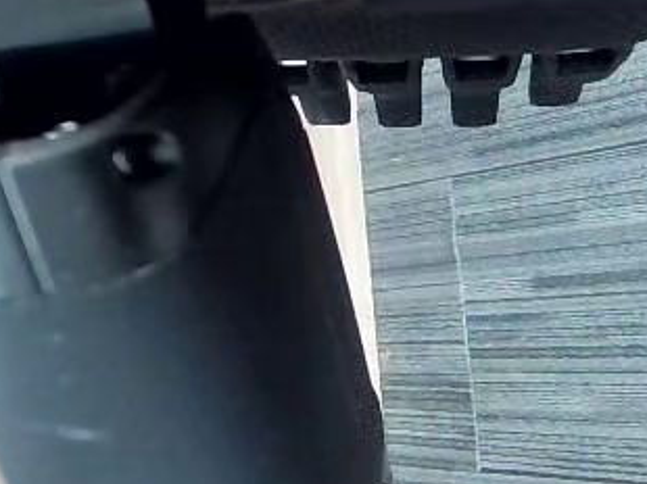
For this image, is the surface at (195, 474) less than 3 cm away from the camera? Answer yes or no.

No.

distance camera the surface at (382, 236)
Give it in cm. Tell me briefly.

Somewhere near 73.2 cm.

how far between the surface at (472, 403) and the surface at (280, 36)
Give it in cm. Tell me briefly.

Just about 64.6 cm.

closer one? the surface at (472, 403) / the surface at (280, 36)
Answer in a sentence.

It looks like the surface at (280, 36) is nearer.

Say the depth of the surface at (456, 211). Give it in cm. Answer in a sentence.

That's 67.3 cm.

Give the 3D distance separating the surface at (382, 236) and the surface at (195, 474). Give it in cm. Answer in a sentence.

I'd say 67.5 cm.

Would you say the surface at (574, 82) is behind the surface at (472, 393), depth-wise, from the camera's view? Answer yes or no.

No.

